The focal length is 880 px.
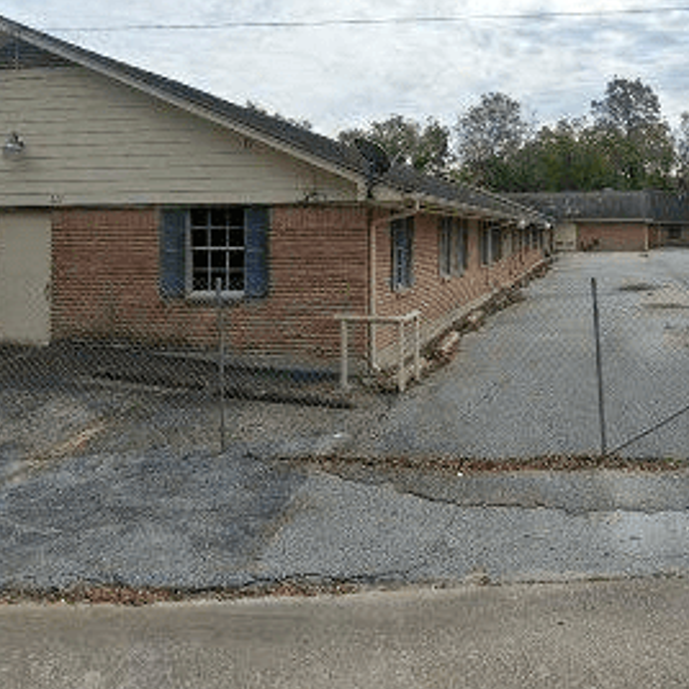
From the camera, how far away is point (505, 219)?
78.6ft

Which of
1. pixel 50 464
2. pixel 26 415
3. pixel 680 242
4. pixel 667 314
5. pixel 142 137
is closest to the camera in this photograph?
pixel 50 464

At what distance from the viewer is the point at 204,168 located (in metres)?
12.0

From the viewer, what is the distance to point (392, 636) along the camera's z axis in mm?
4783

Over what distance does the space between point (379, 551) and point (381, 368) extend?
19.5 ft

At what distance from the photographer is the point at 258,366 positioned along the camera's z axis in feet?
38.9

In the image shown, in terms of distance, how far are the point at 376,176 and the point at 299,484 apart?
503cm

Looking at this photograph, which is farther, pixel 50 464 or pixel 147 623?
pixel 50 464

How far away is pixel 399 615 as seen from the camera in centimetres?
503

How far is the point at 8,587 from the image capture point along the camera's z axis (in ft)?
18.6

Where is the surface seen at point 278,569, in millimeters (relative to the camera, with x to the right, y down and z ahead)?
(-387, 1363, 5743)

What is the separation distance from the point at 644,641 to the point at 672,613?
0.40 meters

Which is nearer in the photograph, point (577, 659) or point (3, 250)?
point (577, 659)

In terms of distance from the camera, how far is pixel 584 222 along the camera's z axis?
6247cm

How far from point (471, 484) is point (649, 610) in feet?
8.00

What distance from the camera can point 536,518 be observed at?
6.40m

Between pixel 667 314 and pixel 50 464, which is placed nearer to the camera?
pixel 50 464

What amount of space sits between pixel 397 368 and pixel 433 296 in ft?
14.0

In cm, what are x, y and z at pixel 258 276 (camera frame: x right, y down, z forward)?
(-113, -97, 1187)

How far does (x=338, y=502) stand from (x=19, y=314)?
26.3 ft

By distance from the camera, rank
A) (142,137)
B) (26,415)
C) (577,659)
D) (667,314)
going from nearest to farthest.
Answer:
(577,659), (26,415), (142,137), (667,314)

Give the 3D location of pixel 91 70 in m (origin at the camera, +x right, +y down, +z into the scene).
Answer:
(-3.50, -3.85, 12.16)

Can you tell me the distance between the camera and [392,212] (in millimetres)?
12310
